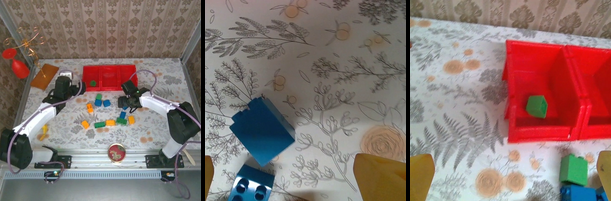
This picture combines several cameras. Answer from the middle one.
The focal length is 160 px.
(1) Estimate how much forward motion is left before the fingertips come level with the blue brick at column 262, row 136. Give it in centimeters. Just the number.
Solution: 2.6
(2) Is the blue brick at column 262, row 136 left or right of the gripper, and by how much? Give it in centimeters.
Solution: left by 1.5
